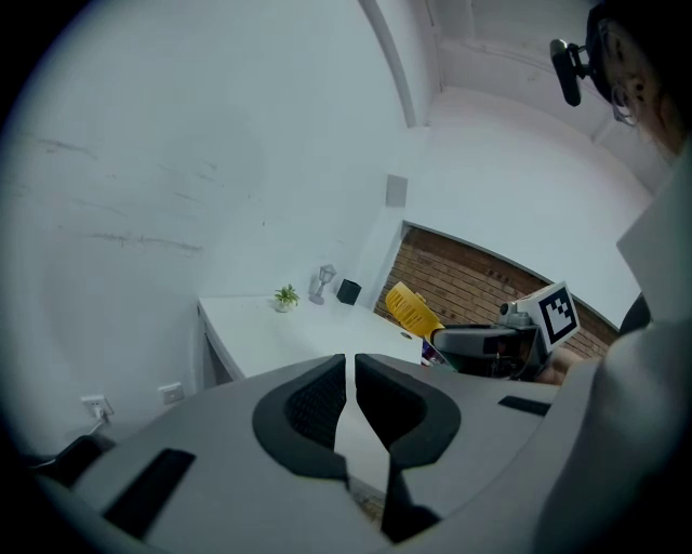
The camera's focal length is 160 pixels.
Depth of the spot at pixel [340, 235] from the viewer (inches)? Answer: Roughly 32.9 inches.
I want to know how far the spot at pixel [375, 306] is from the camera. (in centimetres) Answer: It's roughly 134.4 centimetres from the lens.
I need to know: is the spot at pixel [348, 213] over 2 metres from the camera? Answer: nope
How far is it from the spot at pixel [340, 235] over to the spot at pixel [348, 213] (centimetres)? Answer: Roughly 12.3 centimetres.
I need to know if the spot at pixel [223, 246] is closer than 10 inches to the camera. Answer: nope
